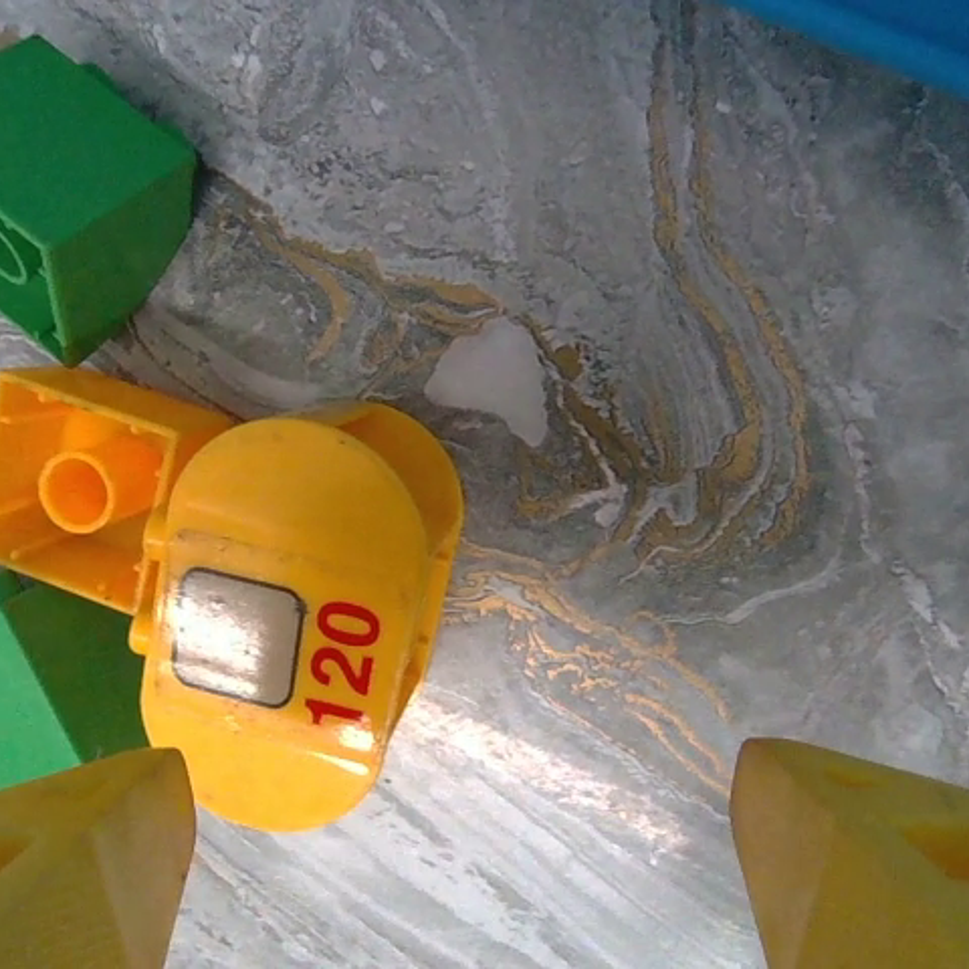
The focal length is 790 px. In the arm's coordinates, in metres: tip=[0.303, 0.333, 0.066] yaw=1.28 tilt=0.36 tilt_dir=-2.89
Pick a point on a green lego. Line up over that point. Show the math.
Green lego: at (51, 196)
Spot straight below the gripper: (512, 648)
Offset right in the picture ≈ -0.060 m
Offset up in the picture ≈ 0.075 m
Picture right, in the arm's axes = (cos(yaw), sin(yaw)) = (cos(1.28), sin(1.28)) = (0.287, 0.958)
Picture up, in the arm's axes = (-sin(yaw), cos(yaw)) = (-0.958, 0.287)
Move = offset right × picture right + offset up × picture up = -0.060 × (0.287, 0.958) + 0.075 × (-0.958, 0.287) = (-0.089, -0.036) m
Target = tip + move = (0.303, 0.333) + (-0.089, -0.036) = (0.214, 0.297) m
Length of the move = √((-0.089)² + (-0.036)²) = 0.096 m
Lined up already (within 0.02 m)? 0.096 ≥ 0.02, so no
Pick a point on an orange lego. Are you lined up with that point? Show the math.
Orange lego: at (85, 449)
Spot straight below the gripper: (512, 648)
Offset right in the picture ≈ -0.064 m
Offset up in the picture ≈ 0.038 m
Picture right, in the arm's axes = (cos(yaw), sin(yaw)) = (cos(1.28), sin(1.28)) = (0.287, 0.958)
Picture up, in the arm's axes = (-sin(yaw), cos(yaw)) = (-0.958, 0.287)
Move = offset right × picture right + offset up × picture up = -0.064 × (0.287, 0.958) + 0.038 × (-0.958, 0.287) = (-0.055, -0.050) m
Target = tip + move = (0.303, 0.333) + (-0.055, -0.050) = (0.248, 0.283) m
Length of the move = √((-0.055)² + (-0.050)²) = 0.074 m
Lined up (within 0.02 m)? 0.074 ≥ 0.02, so no
